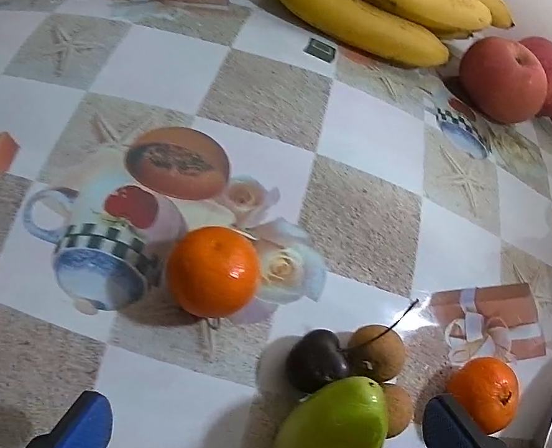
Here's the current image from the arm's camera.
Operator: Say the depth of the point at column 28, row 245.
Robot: 15 cm
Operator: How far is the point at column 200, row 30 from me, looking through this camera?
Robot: 22 cm
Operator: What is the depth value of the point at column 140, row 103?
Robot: 19 cm
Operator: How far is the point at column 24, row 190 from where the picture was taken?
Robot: 16 cm
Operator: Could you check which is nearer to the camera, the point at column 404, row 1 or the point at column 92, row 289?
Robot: the point at column 92, row 289
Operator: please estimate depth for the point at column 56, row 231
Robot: 16 cm
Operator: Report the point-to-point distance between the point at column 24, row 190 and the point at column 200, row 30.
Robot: 15 cm
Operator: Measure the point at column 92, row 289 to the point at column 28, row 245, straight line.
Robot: 4 cm
